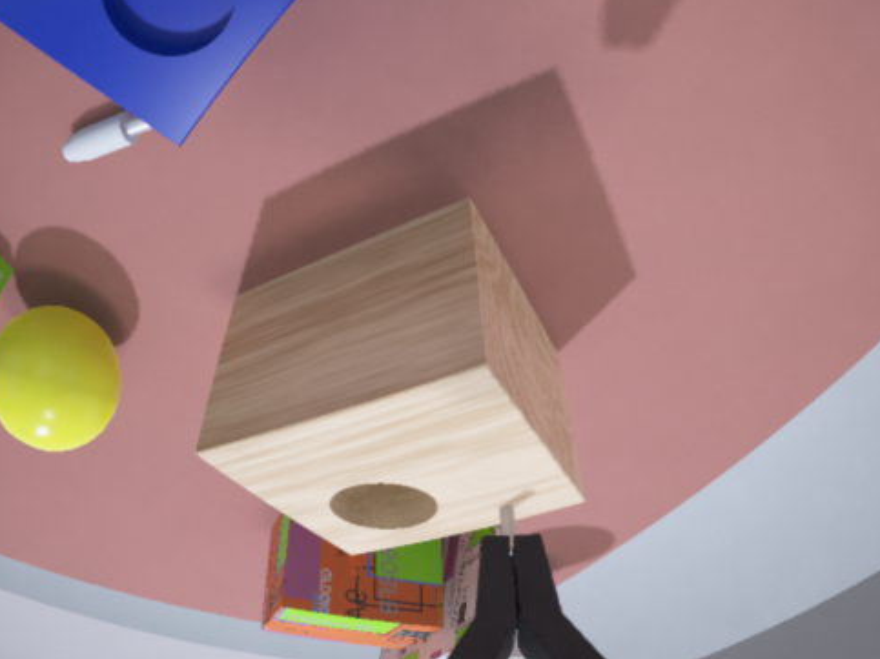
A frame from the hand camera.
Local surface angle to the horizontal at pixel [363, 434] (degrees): 0°
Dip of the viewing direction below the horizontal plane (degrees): 42°
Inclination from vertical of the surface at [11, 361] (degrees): 26°
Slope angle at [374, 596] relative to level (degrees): 90°
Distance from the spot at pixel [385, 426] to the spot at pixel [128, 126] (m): 0.113 meters
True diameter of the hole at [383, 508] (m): 0.036 meters
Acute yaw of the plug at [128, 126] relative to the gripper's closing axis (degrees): 12°
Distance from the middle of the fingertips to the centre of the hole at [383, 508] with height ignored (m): 0.067 meters
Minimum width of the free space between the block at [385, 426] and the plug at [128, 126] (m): 0.070 meters
